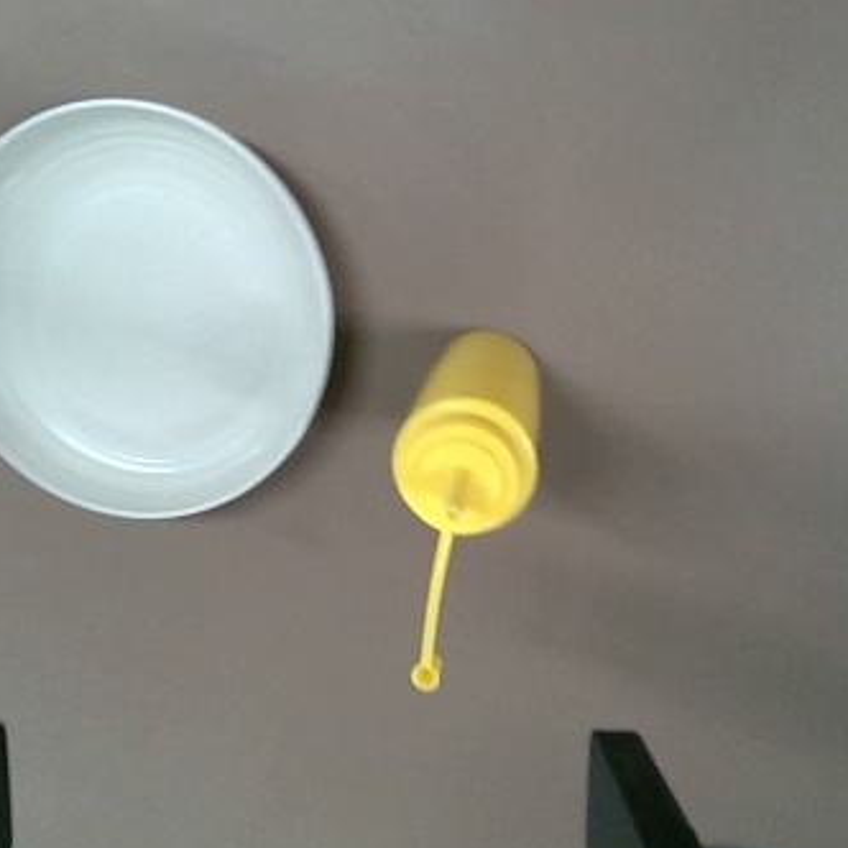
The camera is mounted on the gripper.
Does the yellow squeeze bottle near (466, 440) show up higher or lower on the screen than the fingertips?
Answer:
Higher.
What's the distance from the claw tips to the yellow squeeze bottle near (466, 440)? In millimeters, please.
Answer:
163 mm.
